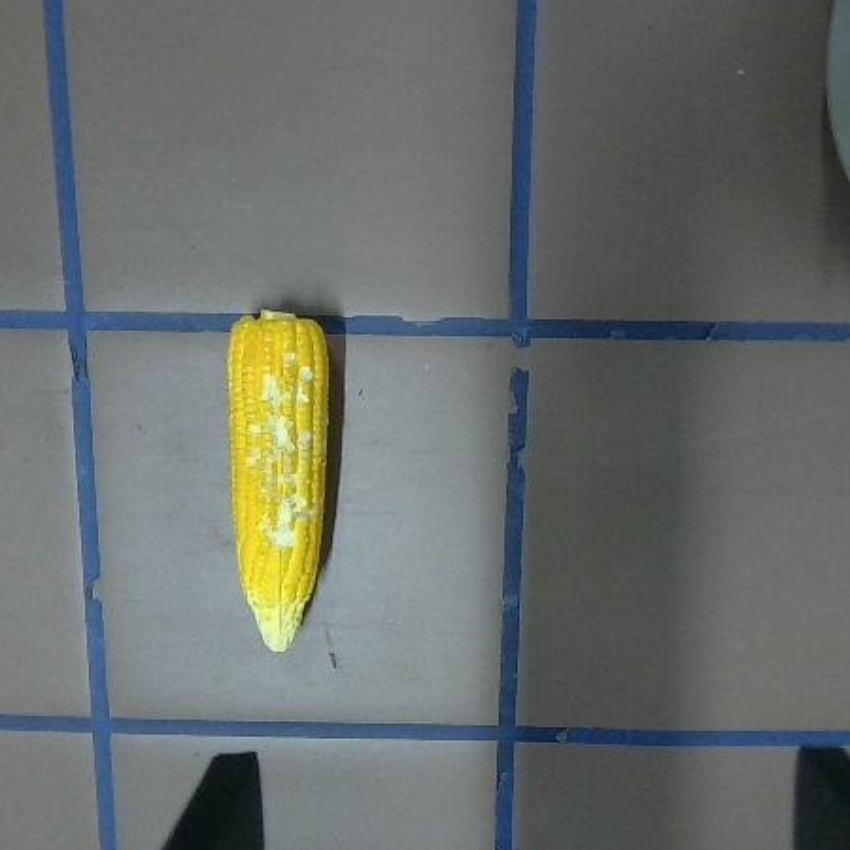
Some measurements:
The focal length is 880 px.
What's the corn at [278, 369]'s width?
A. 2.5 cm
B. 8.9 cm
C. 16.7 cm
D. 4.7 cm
D.
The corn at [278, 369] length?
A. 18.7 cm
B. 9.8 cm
A.
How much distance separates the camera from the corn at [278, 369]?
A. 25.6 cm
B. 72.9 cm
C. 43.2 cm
C.
